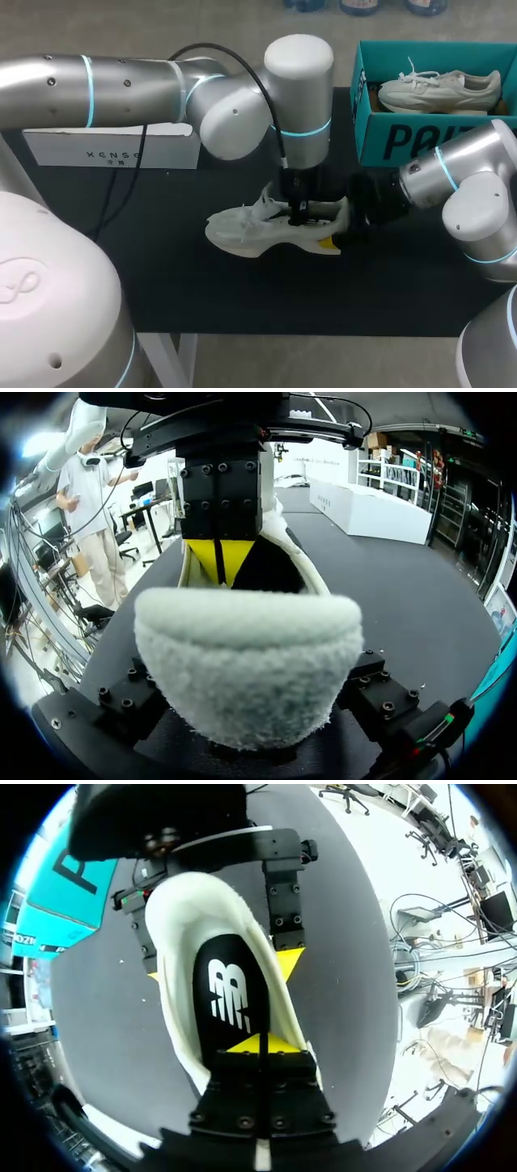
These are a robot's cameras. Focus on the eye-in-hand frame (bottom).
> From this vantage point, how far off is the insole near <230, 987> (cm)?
Roughly 12.1 centimetres
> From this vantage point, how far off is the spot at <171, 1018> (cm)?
Roughly 8.7 centimetres
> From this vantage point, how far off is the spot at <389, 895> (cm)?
Roughly 72.1 centimetres
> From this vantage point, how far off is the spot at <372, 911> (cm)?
Roughly 17.9 centimetres
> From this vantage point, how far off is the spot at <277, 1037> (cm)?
Roughly 10.6 centimetres
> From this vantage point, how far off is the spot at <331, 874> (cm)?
Roughly 17.9 centimetres
